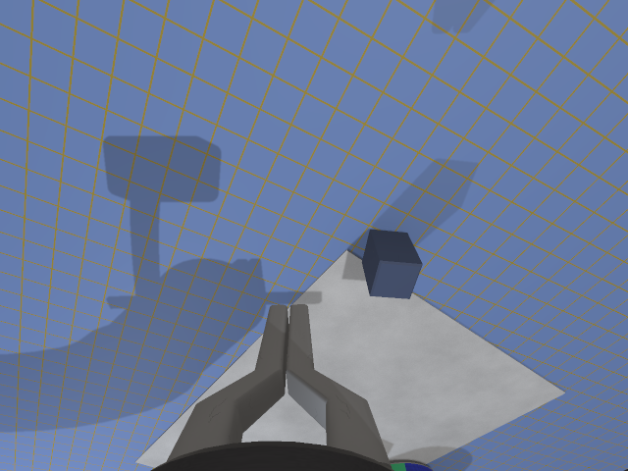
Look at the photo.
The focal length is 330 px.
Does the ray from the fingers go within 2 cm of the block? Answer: no
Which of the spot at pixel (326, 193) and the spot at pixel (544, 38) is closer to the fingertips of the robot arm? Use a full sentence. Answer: Between the spot at pixel (544, 38) and the spot at pixel (326, 193), the end-of-arm tool is nearest to the spot at pixel (326, 193).
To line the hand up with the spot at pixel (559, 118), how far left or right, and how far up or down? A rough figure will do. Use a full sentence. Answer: The alignment correction needed for the spot at pixel (559, 118) in the end effector's frame is 13 cm to the right and 6 cm up.
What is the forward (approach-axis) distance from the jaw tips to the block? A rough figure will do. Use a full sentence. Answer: Along the tool axis, the block sits beyond the tool tip by 4 cm.
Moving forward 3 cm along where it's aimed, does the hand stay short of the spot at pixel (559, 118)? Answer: yes
